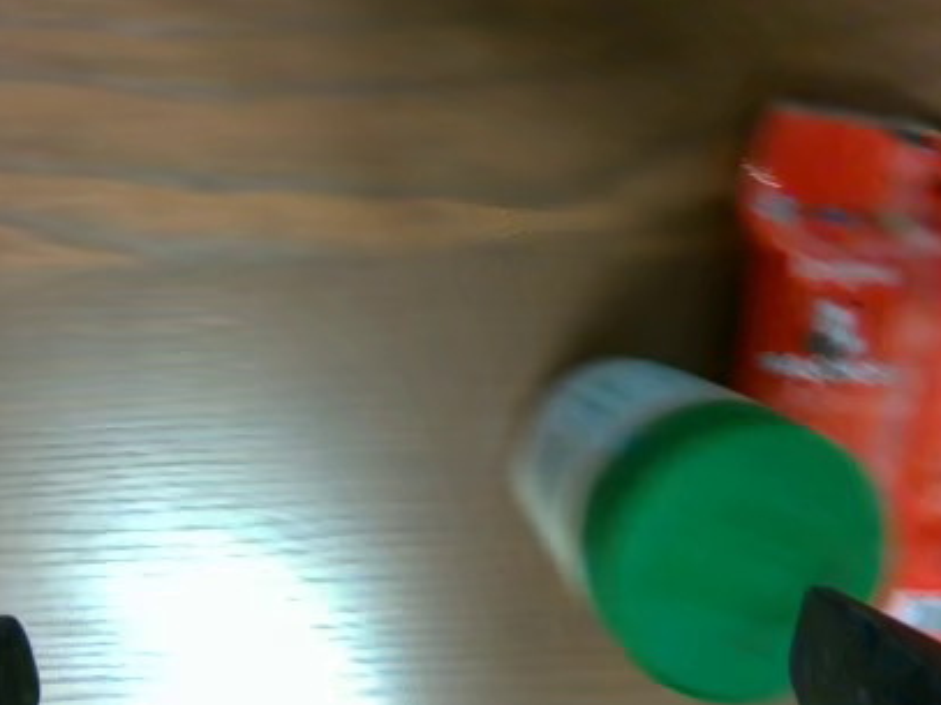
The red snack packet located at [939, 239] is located 21 centimeters from the end effector's fingertips.
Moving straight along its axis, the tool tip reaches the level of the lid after 7 centimeters.
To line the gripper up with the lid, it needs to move 7 centimeters right.
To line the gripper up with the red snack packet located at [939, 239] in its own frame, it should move 16 centimeters right and 2 centimeters up.
